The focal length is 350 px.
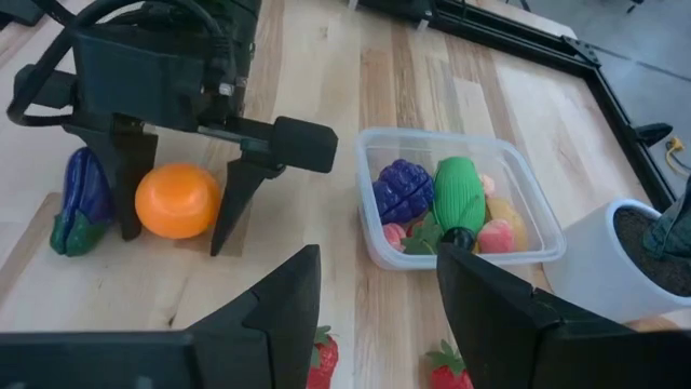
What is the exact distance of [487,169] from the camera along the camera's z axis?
35.0 centimetres

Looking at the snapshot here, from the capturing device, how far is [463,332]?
87 millimetres

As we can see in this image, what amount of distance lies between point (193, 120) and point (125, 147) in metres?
0.066

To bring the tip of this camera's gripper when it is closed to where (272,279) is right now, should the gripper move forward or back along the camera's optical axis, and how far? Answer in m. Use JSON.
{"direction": "back", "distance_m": 0.029}

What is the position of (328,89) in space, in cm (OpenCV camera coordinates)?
(-2.0, -11.7, 38.2)

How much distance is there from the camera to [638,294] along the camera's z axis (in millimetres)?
270

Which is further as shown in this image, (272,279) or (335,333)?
(335,333)

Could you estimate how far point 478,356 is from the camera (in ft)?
0.264

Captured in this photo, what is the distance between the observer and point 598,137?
0.505m

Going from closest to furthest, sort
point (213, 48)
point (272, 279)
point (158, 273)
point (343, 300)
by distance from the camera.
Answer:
point (272, 279) < point (213, 48) < point (158, 273) < point (343, 300)

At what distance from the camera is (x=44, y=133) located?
258 millimetres

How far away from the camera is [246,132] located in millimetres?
208

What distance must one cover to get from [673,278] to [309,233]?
290 mm

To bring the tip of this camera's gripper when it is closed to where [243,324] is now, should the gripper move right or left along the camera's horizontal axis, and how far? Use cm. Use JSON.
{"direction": "left", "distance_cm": 2.8}

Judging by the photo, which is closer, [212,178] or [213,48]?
[213,48]

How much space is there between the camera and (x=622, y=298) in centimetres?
28.0

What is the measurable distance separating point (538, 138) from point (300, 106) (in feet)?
1.027

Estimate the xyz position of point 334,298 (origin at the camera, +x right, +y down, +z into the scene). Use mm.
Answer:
(-10, 75, 259)

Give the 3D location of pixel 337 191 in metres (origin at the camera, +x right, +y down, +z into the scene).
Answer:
(-0.009, -0.004, 0.311)

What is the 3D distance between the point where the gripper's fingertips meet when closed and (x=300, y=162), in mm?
117

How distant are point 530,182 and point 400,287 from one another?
159 mm

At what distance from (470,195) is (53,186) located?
30.8 cm

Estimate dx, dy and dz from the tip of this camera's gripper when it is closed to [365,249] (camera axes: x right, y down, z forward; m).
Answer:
(0.004, 0.025, 0.179)

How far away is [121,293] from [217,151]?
12.9 centimetres

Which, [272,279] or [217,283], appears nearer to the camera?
[272,279]

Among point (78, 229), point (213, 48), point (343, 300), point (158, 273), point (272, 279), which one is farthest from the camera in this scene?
point (343, 300)

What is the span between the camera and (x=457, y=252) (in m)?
0.098
